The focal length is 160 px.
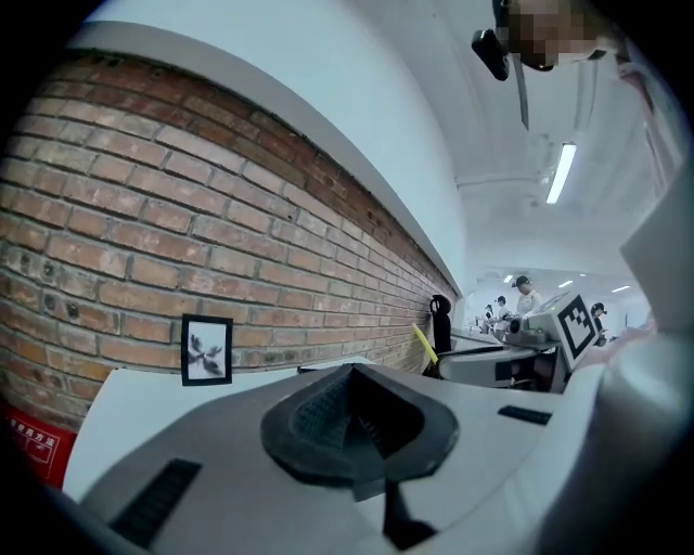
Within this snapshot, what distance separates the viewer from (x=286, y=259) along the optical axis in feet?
1.428

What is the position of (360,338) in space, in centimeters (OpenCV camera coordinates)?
(5.3, 26.3, 69.6)

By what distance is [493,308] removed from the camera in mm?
4588

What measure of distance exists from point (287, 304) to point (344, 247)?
28.6 cm

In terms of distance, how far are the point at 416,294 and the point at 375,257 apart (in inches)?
24.09

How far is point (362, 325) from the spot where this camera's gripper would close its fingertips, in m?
0.613

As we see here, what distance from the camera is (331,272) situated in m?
0.556

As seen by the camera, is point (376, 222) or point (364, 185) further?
point (376, 222)

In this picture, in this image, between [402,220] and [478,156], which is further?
[478,156]

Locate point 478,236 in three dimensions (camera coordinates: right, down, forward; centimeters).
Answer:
(265.5, -86.9, 277.2)

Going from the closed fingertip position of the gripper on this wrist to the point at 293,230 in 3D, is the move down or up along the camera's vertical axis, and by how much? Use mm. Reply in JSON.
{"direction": "up", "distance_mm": 193}

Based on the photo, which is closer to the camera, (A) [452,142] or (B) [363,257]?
(B) [363,257]

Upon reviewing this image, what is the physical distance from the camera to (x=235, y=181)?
12.35 inches

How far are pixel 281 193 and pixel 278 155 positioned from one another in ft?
0.387

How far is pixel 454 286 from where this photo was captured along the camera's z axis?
2.114 metres

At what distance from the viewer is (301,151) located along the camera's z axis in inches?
16.88

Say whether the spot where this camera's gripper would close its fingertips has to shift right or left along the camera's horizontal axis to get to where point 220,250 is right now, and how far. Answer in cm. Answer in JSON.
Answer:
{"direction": "left", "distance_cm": 29.6}

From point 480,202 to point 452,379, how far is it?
3520 millimetres

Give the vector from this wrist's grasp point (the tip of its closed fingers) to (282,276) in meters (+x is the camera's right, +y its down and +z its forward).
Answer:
(-0.189, -0.060, 0.318)

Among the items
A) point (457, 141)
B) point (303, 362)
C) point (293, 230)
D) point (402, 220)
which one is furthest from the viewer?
point (457, 141)

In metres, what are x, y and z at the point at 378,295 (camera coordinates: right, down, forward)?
(0.148, 0.079, 0.786)

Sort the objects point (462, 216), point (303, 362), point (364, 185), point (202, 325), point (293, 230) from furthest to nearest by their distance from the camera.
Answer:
point (462, 216)
point (364, 185)
point (303, 362)
point (293, 230)
point (202, 325)

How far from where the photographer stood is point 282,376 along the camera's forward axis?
400 millimetres

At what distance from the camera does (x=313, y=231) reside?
0.495 metres

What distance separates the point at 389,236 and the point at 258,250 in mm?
653

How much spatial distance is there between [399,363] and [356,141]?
1.235 meters

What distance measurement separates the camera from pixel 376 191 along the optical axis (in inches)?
23.60
